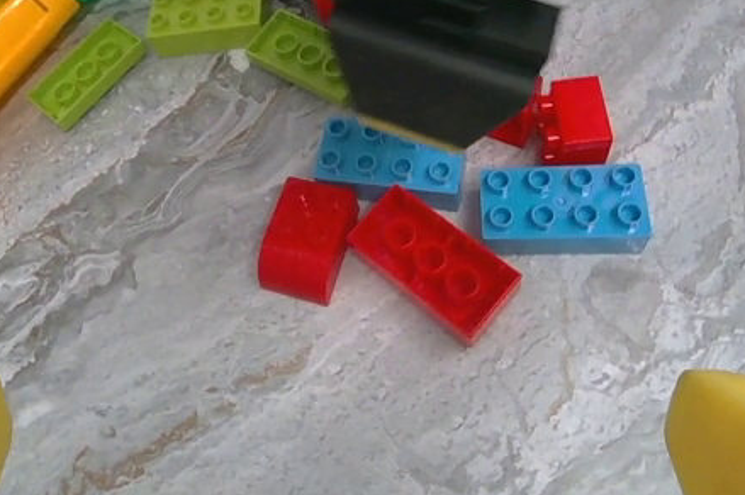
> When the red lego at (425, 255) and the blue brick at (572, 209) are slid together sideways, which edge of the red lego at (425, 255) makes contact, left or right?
right
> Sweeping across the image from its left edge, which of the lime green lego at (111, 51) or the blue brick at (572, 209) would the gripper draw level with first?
the lime green lego
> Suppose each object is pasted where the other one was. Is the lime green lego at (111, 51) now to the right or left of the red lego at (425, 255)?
right
